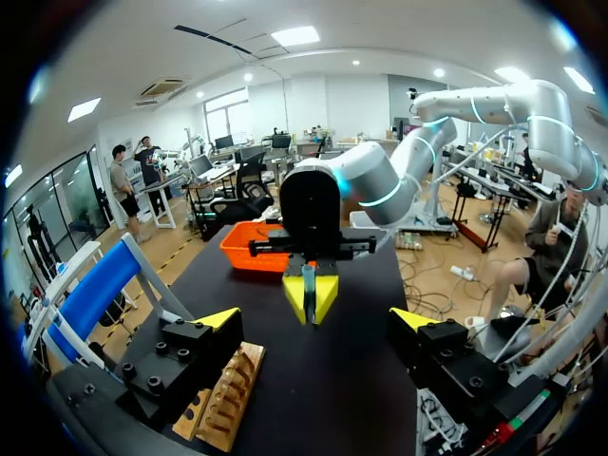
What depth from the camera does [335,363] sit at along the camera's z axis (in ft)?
1.10

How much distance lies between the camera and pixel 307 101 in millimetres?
4150

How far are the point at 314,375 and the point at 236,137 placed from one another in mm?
6121

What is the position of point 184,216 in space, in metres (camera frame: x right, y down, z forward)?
(-2.269, -0.385, 3.012)

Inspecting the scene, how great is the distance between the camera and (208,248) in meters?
0.70

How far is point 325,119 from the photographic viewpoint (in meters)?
4.35

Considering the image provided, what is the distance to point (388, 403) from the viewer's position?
0.812ft

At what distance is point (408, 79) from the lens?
3465 mm

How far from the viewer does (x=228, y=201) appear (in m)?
1.49

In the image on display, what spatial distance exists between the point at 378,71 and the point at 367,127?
5.165 feet

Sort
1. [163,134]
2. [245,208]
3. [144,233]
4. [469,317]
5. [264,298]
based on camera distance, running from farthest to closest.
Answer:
[163,134], [144,233], [245,208], [469,317], [264,298]

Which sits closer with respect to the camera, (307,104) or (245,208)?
(245,208)

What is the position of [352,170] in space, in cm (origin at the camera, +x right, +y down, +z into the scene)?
(6.2, -10.8, 30.6)

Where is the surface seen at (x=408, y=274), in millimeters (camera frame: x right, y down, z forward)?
(799, 307, 1571)

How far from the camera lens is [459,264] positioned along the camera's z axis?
1.56 meters

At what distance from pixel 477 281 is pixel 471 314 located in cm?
42.3

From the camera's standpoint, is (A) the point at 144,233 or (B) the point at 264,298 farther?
(A) the point at 144,233

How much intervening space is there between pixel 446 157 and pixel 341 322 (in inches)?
200.14

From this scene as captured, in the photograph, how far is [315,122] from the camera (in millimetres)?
4423

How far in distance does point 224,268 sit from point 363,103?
16.640 feet

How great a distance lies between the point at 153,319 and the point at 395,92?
5.71 metres

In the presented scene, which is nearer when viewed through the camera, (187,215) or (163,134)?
(187,215)

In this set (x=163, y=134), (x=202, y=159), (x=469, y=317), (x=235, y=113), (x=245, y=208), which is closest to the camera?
(x=469, y=317)
